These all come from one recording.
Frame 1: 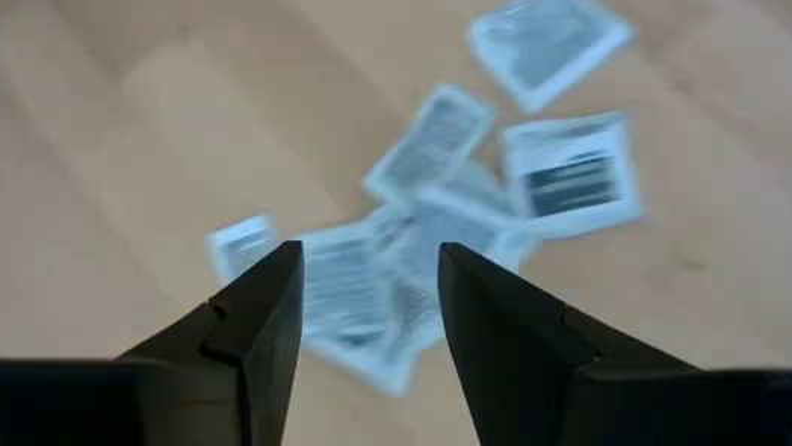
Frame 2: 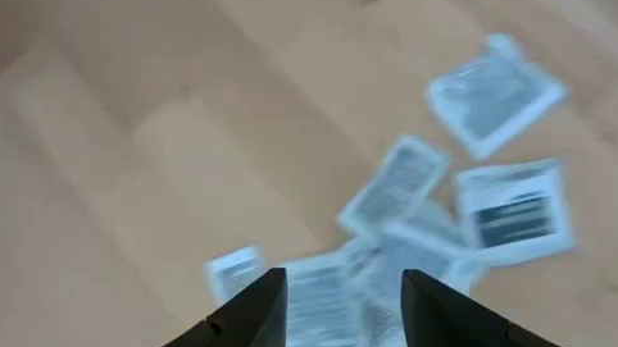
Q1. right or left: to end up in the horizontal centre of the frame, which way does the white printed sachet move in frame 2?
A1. left

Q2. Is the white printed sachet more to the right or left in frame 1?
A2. right

